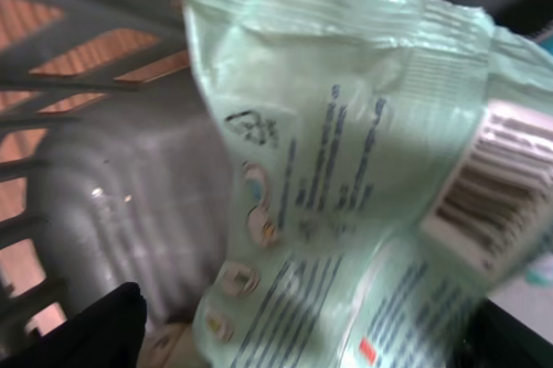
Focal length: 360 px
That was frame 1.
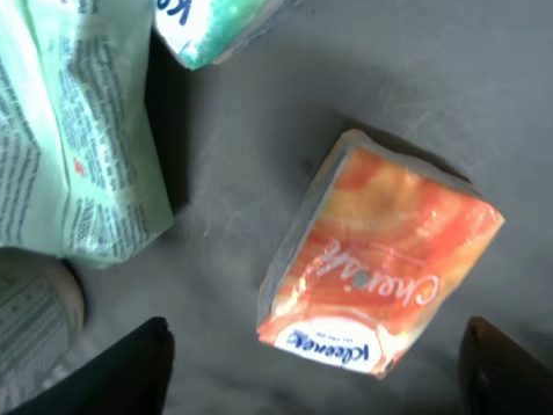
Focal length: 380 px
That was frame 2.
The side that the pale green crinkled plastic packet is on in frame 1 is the right.
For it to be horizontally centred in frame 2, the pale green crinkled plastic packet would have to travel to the right.
